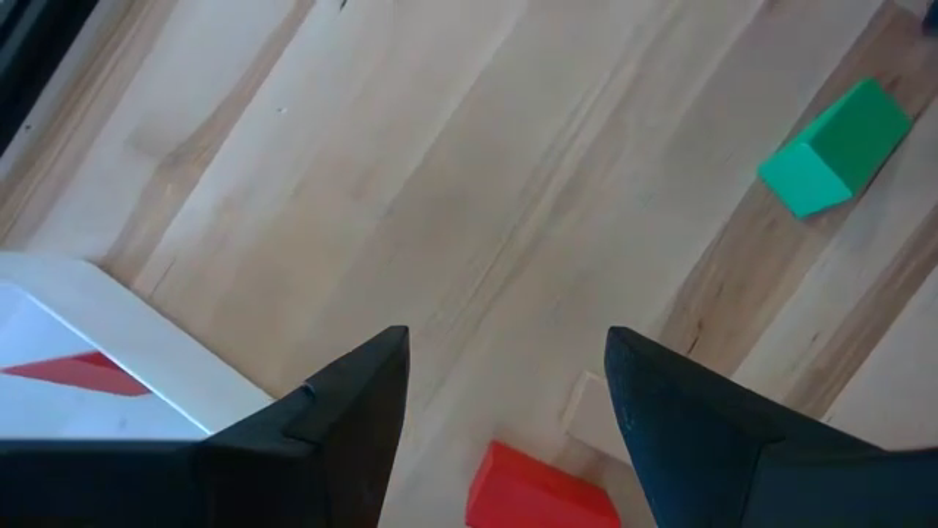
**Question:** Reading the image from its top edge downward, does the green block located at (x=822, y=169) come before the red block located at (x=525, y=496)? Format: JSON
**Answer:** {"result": "yes"}

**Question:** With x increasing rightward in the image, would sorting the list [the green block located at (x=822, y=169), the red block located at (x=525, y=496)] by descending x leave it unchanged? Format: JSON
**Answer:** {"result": "yes"}

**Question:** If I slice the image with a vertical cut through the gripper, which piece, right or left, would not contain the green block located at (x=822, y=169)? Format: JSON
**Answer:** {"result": "left"}

